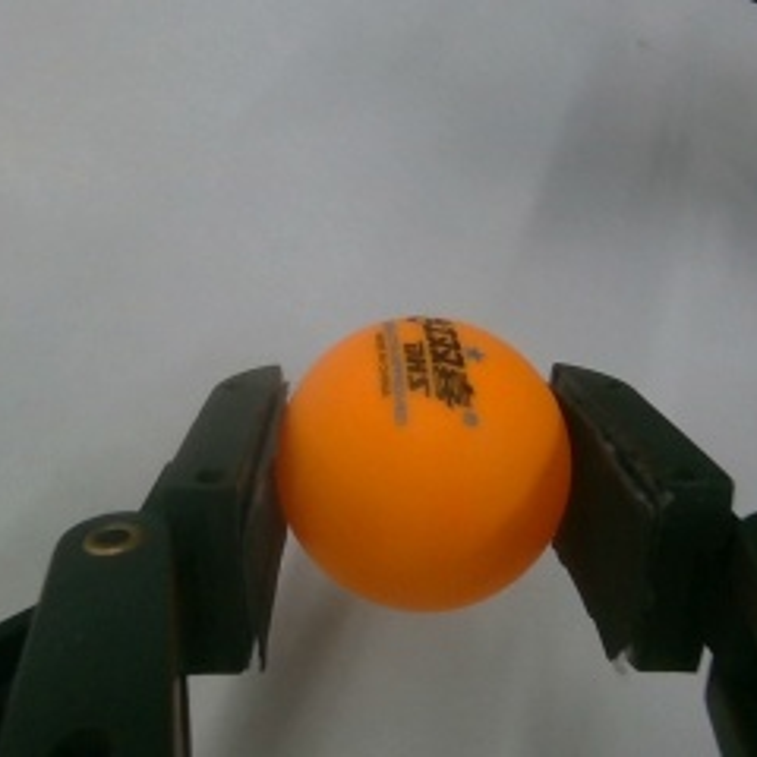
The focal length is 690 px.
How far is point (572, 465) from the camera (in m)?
0.085
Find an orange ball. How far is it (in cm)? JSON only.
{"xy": [421, 455], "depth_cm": 6.7}
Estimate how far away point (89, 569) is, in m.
0.062
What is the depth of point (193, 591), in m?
0.071
